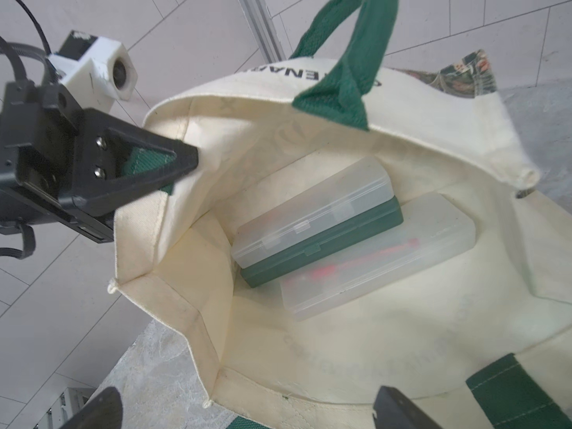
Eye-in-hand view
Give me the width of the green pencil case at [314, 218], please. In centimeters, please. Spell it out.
eight centimetres
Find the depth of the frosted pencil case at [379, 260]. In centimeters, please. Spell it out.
twenty-eight centimetres
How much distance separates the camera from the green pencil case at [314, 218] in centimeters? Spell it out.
twenty-nine centimetres
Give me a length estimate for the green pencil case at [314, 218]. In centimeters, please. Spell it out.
nineteen centimetres
